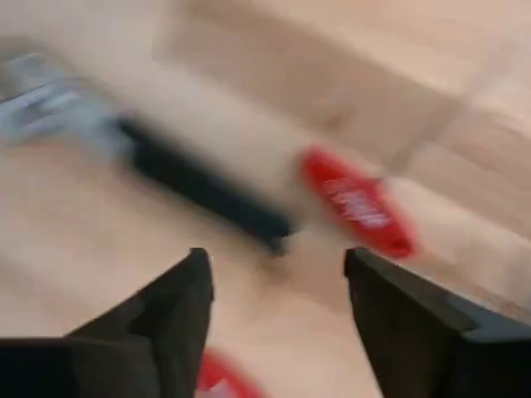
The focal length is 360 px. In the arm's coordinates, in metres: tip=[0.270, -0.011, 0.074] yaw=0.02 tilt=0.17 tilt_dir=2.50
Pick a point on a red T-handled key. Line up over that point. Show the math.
Red T-handled key: at (349, 191)
Spot straight below the gripper: (288, 191)
Error right in the picture ≈ 0.033 m
Error up in the picture ≈ 0.001 m
Picture right, in the arm's axes = (cos(yaw), sin(yaw)) = (cos(0.02), sin(0.02)) = (1.000, 0.020)
Picture up, in the arm's axes = (-sin(yaw), cos(yaw)) = (-0.020, 1.000)
Move = error right × picture right + error up × picture up = 0.033 × (1.000, 0.020) + 0.001 × (-0.020, 1.000) = (0.033, 0.002) m
Goal = tip + move = (0.270, -0.011) + (0.033, 0.002) = (0.303, -0.009) m
Distance to move = √(0.033² + 0.002²) = 0.033 m
Already lined up (within 0.02 m)? 0.033 ≥ 0.02, so no
